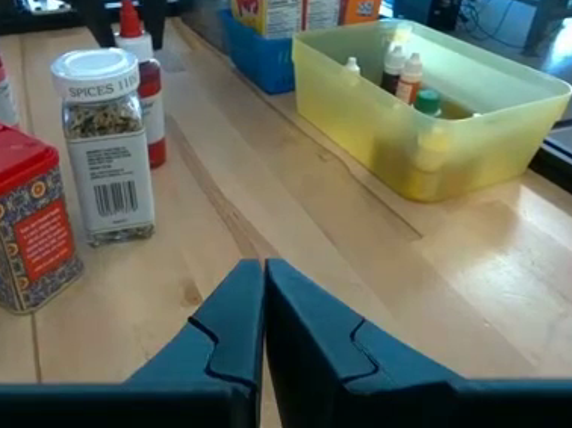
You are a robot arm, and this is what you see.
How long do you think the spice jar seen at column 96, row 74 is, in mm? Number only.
111
